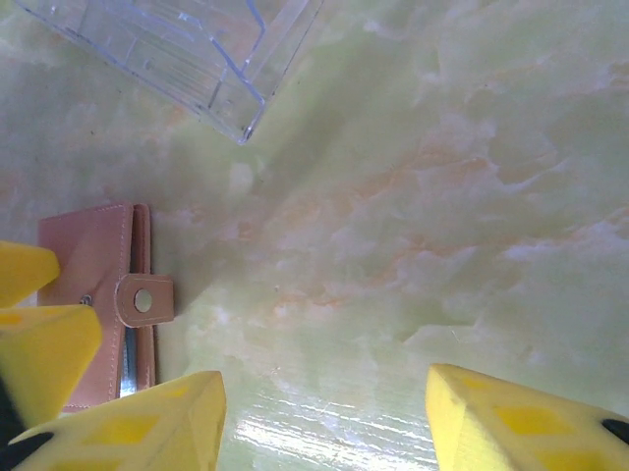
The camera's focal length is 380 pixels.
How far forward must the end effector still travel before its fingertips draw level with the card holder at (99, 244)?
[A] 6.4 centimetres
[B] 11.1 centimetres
[B] 11.1 centimetres
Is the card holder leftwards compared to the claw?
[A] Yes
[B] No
[A] Yes
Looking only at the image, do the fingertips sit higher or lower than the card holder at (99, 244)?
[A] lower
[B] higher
[A] lower
